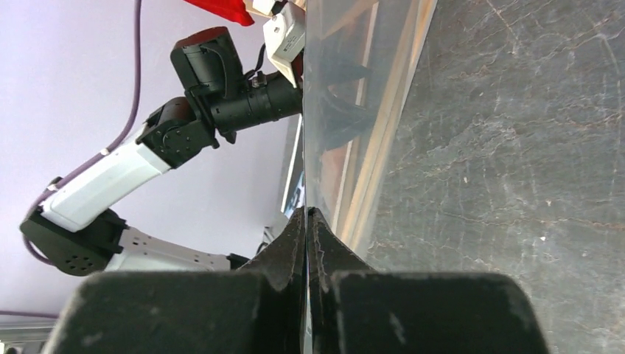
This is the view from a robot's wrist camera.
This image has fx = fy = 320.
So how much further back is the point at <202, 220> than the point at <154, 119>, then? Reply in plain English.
Approximately 0.497 m.

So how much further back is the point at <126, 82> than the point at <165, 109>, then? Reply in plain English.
Approximately 0.392 m.

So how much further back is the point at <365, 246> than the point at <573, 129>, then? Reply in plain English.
Approximately 0.215 m.

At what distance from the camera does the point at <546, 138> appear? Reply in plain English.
0.217 m from the camera.

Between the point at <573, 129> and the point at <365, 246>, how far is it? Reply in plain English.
~0.265 m

